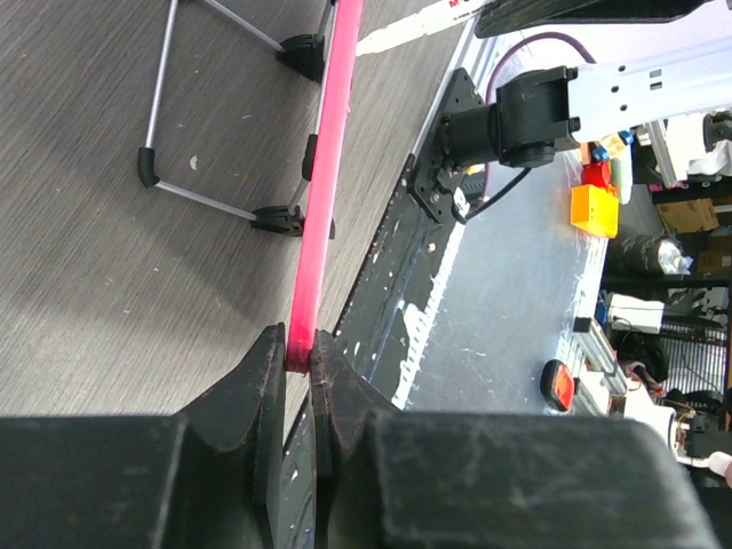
Is the white marker near (386, 37) further left than the gripper is? Yes or no?
No.
How far does the hand need to go straight ahead to be even with the white marker near (386, 37)?
113 millimetres.
